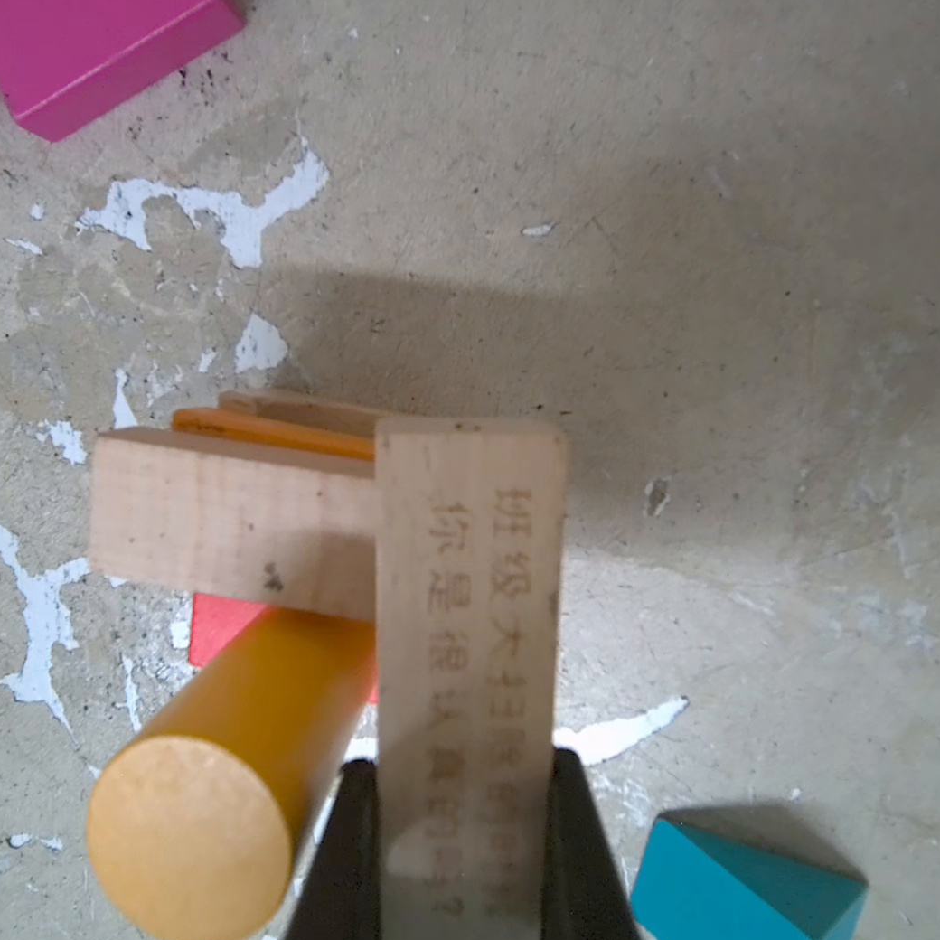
The pink block seen at [115, 6] — how much sideways and how much up or down to line up? In mm, please.
Left by 76 millimeters, up by 110 millimeters.
Estimate how far from the lens the pink block seen at [115, 6] is. In mm, please.
~144 millimeters.
